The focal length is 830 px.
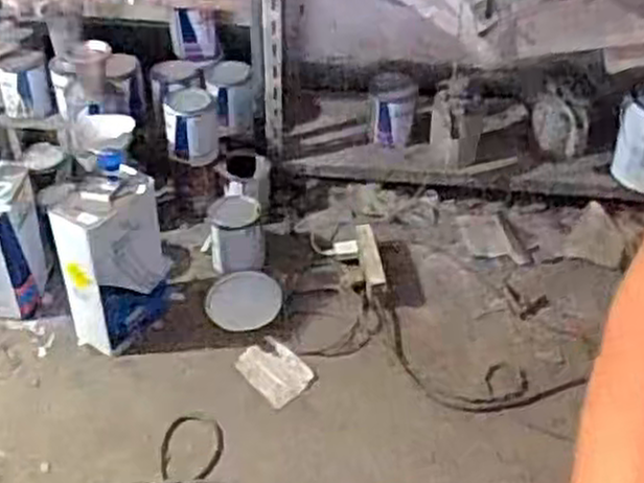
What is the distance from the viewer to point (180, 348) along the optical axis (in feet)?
4.96

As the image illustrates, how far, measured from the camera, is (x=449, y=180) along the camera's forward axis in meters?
1.85

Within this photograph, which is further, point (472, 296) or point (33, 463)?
point (472, 296)

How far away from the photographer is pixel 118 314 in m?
1.48

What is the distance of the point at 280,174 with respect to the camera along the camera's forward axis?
1826 millimetres

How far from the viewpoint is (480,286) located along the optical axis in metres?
1.72

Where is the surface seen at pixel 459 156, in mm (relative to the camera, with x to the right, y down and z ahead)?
(303, -188, 1844)

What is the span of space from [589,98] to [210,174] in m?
0.83

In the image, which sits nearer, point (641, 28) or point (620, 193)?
point (641, 28)

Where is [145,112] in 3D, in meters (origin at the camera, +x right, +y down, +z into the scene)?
(-0.387, -0.283, 1.812)

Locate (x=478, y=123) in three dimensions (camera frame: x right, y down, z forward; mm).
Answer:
(334, -251, 1786)

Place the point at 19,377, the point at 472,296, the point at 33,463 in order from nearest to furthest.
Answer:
the point at 33,463
the point at 19,377
the point at 472,296

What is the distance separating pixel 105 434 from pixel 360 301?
558 mm

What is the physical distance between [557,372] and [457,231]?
40.9 centimetres

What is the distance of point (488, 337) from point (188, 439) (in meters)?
0.62

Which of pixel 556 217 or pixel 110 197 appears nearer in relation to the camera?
pixel 110 197

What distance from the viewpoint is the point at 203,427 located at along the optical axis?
1.39m

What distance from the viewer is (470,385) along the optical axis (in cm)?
151.7

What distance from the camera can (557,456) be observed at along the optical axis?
1.37 metres

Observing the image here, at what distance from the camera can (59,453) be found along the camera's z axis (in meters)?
1.32

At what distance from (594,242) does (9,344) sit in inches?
47.93

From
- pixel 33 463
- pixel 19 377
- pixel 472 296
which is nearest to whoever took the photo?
pixel 33 463

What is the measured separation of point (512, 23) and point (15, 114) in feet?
3.53
